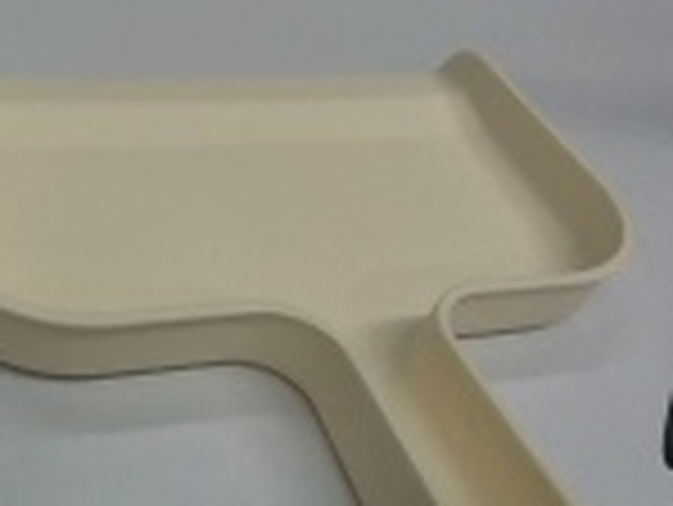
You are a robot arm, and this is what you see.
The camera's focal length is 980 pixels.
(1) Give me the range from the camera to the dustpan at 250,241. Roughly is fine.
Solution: I'd estimate 23 centimetres.
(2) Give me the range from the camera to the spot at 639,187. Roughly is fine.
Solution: I'd estimate 31 centimetres.
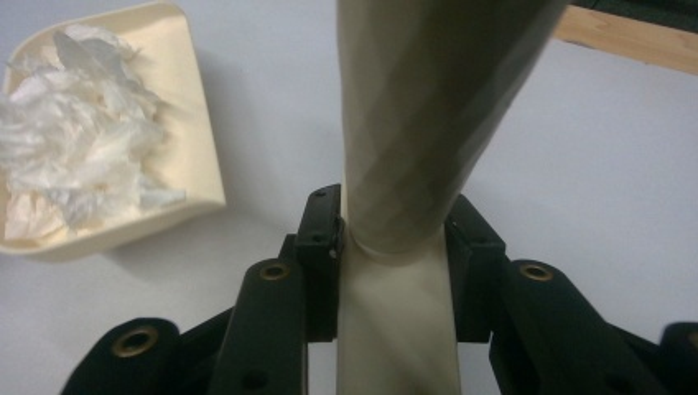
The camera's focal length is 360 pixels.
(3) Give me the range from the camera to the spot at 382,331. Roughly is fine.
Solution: I'd estimate 8 centimetres.
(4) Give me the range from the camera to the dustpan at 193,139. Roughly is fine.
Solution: I'd estimate 20 centimetres.
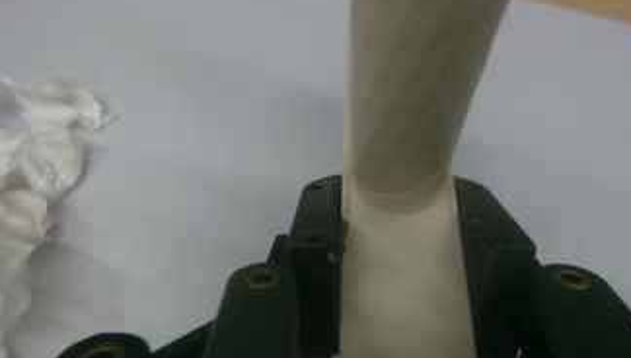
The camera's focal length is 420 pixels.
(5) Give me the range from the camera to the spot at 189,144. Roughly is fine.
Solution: I'd estimate 22 centimetres.
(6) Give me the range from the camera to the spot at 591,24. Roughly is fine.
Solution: I'd estimate 28 centimetres.
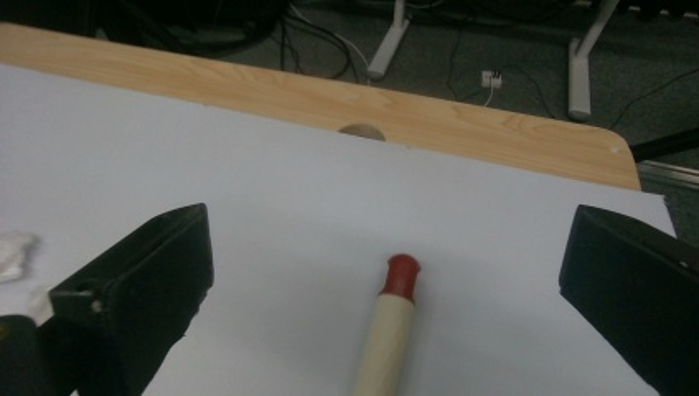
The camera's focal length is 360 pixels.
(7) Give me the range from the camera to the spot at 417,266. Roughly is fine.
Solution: I'd estimate 23 centimetres.
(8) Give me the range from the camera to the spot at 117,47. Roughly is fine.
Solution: I'd estimate 45 centimetres.
